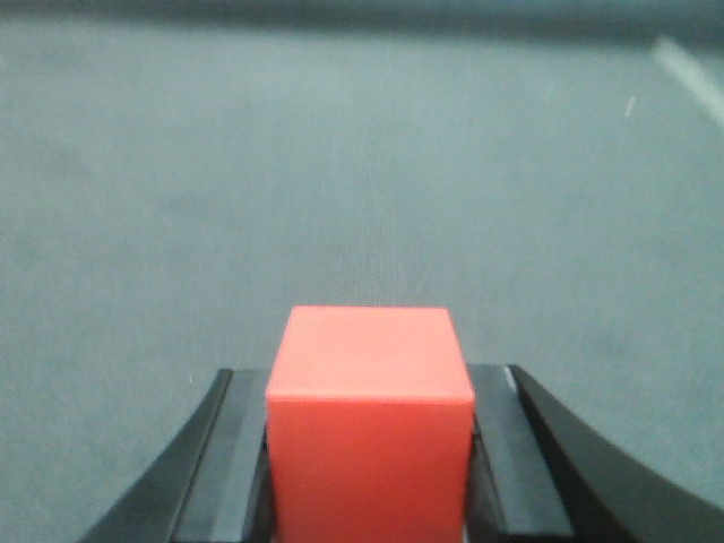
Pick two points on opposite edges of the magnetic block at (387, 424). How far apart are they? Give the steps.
Real span ≈ 3.2 cm
Opposite edges: (267, 424), (472, 424)
Span in pixels = 472 − 267 = 205 px
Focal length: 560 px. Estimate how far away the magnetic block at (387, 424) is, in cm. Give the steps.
Depth = focal length × real span ÷ span in pixels = 560 × 3.2 ÷ 205 = 8.7 cm
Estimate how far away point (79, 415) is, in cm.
33.1
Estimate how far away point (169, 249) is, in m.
0.447
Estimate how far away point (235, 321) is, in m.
0.391
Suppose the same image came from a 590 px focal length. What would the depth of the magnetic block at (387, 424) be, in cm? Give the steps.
Depth = focal length × real span ÷ span in pixels = 590 × 3.2 ÷ 205 = 9.2 cm
